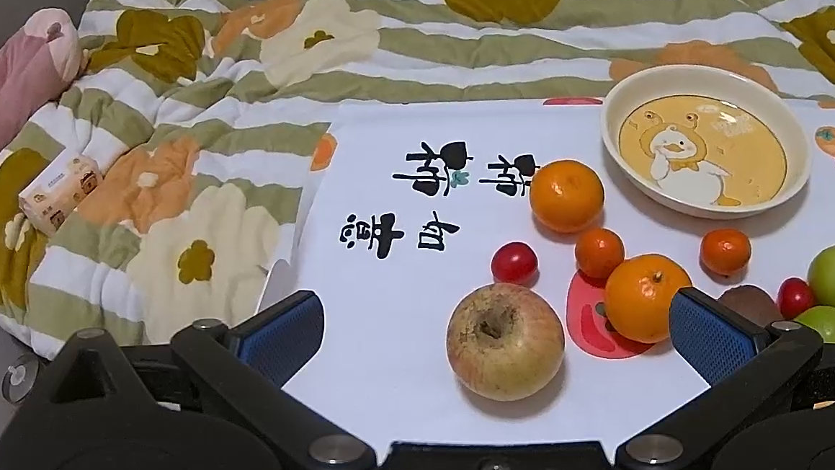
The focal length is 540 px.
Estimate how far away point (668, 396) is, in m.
0.321
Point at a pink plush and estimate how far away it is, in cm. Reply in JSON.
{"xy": [41, 50], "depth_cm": 75.1}
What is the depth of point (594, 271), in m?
0.380
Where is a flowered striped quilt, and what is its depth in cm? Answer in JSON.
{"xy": [221, 67], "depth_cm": 98.2}
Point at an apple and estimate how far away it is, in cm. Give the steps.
Position in the image: (505, 337)
Opposite edges: (505, 282), (505, 400)
Size in the image = 400 - 282 = 118 px
Actual size: about 7.1 cm
Depth = focal length * actual size / size in the image = 540 * 7.1 / 118 = 32.5 cm
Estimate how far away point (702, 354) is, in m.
0.120
